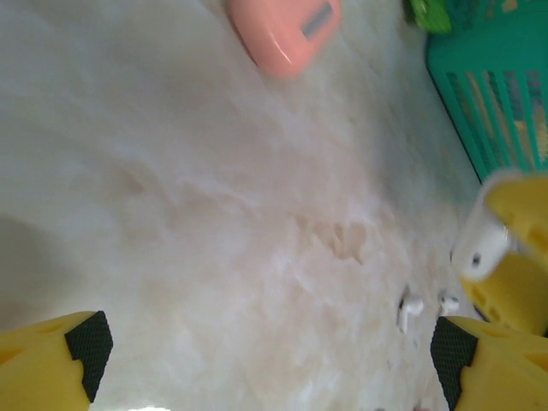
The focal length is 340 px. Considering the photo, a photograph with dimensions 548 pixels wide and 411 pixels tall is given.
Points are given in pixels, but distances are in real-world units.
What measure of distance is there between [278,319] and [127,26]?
14.6 centimetres

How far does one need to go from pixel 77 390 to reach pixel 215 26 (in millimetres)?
134

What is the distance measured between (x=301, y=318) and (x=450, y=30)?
0.810 feet

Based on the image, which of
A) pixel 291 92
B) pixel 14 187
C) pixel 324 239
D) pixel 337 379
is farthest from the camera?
pixel 337 379

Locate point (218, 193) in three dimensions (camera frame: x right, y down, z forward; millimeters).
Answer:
(-21, -6, 144)

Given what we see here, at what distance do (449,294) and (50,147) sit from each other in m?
0.396

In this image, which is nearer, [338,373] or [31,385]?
[31,385]

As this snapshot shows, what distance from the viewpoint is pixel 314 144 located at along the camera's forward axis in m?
0.187

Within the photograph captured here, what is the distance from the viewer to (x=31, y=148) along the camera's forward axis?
0.097m

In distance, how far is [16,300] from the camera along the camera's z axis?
0.097 meters

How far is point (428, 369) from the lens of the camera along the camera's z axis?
344 mm

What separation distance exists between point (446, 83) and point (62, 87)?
29.2 cm

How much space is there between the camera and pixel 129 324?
0.396ft

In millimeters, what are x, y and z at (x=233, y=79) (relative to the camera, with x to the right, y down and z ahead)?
(-15, -56, 145)

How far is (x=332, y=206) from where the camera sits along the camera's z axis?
0.203m

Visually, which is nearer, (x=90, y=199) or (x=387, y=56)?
(x=90, y=199)

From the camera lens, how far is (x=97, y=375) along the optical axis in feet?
0.290

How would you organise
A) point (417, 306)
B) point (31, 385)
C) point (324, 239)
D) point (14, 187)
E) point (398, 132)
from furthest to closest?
point (417, 306) > point (398, 132) > point (324, 239) > point (14, 187) > point (31, 385)

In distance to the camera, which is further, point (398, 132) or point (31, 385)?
point (398, 132)

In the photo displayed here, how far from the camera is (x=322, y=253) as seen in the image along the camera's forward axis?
0.200m

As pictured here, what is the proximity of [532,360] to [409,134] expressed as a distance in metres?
0.233

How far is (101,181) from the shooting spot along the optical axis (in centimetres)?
11.1

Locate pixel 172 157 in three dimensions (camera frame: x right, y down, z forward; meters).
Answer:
(-0.036, -0.019, 0.128)
